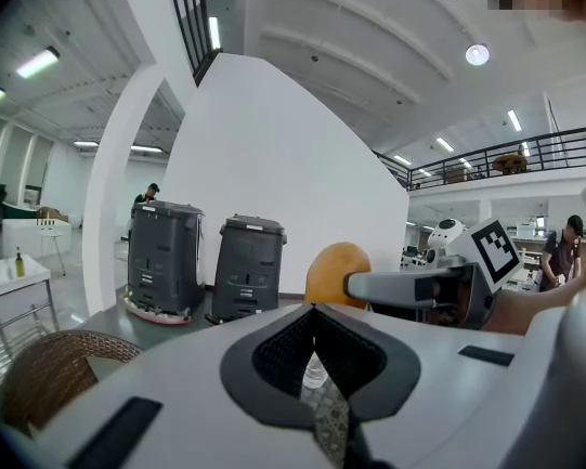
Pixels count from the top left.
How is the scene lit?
Brightly, with ceiling lights on

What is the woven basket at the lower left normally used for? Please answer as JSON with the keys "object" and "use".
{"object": "woven basket", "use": "holding or carrying things"}

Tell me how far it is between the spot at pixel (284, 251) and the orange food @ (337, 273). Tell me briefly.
approx 1.93 m

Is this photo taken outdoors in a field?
No, it was taken inside a large building.

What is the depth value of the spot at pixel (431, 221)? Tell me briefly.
Around 5.62 m.

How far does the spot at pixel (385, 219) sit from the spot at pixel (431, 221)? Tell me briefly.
Straight line: 5.56 m.

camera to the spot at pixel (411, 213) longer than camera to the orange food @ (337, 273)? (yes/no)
yes

